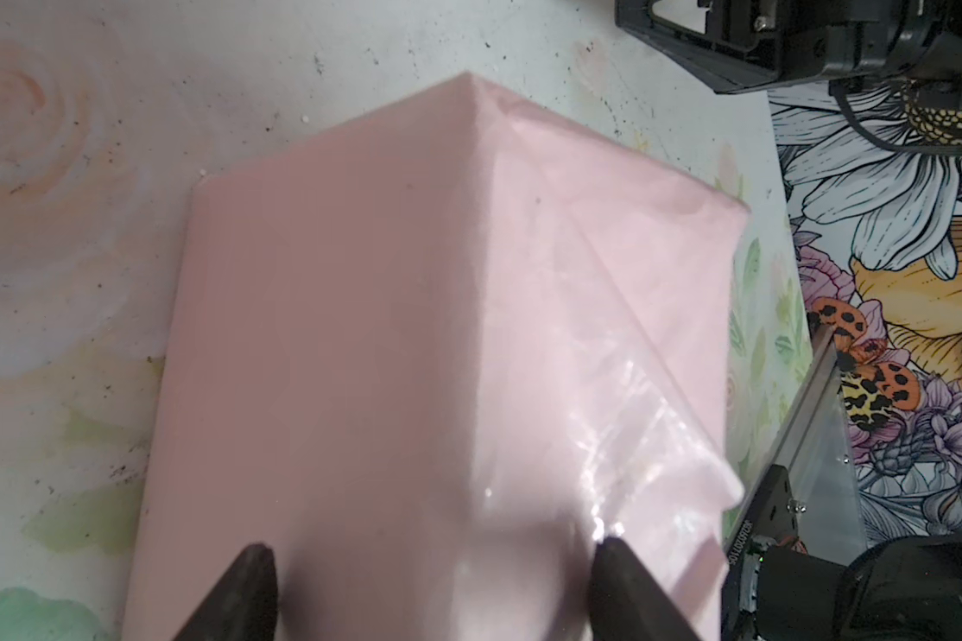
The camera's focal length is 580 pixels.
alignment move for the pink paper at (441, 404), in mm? Right 2mm and up 33mm.
